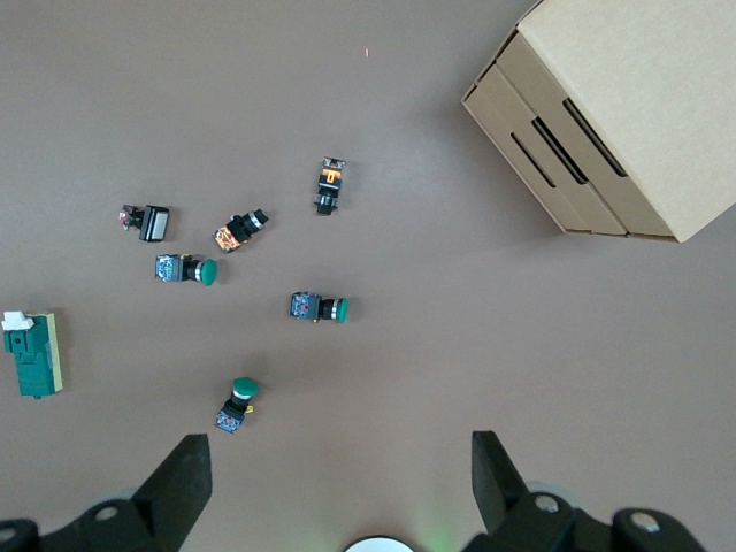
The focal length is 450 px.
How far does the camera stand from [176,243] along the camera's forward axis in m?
0.651

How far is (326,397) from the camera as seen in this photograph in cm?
68.4

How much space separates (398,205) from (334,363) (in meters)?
0.256

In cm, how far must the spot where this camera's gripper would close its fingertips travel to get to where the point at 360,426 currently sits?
55.4

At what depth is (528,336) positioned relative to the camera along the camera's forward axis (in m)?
0.669

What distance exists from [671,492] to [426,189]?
24.48 inches

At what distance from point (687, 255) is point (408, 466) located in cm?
52.6

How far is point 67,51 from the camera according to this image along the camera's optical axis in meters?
0.615

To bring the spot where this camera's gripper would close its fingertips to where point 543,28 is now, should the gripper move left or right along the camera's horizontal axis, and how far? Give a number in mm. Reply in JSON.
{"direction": "right", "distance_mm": 157}

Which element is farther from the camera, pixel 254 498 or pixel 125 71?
pixel 254 498

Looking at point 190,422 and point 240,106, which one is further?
point 190,422

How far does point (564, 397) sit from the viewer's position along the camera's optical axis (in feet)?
2.240

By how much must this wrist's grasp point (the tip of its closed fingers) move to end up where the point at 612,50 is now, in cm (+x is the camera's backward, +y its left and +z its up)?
(-21.0, -21.6, 25.3)

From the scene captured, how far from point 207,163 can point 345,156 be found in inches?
7.80

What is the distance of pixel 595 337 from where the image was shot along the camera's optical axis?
669mm

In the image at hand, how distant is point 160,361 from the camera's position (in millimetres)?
677

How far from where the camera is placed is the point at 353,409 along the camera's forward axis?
0.687m

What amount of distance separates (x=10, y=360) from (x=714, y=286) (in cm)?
107.2

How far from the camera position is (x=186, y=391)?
684mm

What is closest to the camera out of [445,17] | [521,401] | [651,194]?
[651,194]

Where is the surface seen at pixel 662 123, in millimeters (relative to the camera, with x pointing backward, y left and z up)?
(-381, -253, 133)

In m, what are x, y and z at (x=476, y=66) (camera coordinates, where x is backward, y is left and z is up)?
(-0.615, -0.147, 0.294)

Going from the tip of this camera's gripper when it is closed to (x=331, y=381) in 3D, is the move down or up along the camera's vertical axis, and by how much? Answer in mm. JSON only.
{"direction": "down", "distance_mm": 98}

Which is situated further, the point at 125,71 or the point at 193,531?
the point at 193,531

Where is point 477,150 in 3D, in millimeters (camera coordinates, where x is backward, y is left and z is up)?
(-631, -152, 182)

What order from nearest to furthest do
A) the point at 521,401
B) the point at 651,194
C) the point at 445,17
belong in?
the point at 651,194, the point at 445,17, the point at 521,401

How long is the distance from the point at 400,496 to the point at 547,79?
0.622 m
